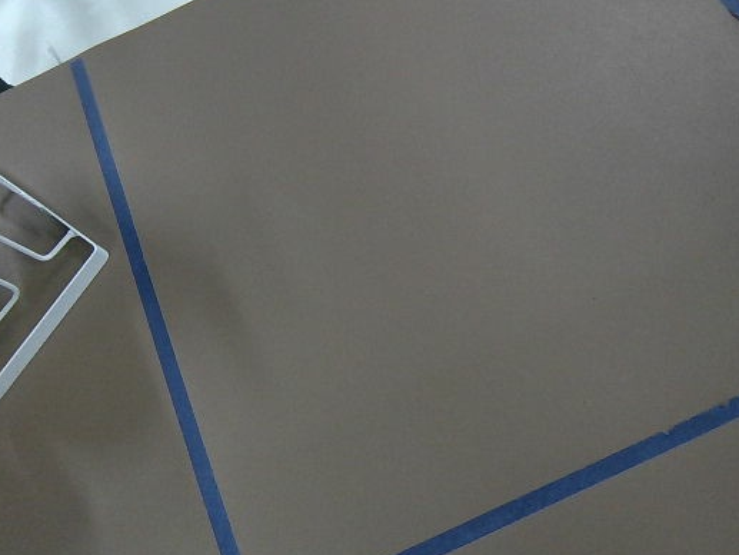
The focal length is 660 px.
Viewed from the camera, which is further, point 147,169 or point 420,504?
point 147,169

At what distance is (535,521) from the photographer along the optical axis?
33.1cm

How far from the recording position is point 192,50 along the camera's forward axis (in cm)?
46.7

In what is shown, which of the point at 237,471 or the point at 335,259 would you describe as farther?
the point at 335,259

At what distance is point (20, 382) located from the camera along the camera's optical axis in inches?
16.15

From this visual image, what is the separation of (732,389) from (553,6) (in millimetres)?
257

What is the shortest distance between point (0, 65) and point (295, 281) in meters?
0.435

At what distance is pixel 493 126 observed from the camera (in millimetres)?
406

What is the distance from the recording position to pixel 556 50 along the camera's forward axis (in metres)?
0.414

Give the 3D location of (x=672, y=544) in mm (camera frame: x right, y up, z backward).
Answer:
(147, -130, -316)

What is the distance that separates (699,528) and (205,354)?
0.280 metres

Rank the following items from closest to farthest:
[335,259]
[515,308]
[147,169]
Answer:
[515,308] → [335,259] → [147,169]

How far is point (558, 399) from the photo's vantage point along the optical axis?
34.8cm

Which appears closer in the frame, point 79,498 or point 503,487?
point 503,487

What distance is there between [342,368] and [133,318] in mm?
135

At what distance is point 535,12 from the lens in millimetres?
426

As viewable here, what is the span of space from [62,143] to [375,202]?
0.226m

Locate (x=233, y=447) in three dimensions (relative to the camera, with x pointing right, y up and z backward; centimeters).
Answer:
(-7.6, -9.5, -37.3)

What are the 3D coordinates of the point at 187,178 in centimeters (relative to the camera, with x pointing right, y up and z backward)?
(-11.7, 6.4, -43.5)

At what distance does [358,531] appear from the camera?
34.6cm

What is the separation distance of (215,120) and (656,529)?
0.356 meters

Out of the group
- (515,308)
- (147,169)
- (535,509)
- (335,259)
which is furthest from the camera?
(147,169)

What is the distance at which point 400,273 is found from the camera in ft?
1.270
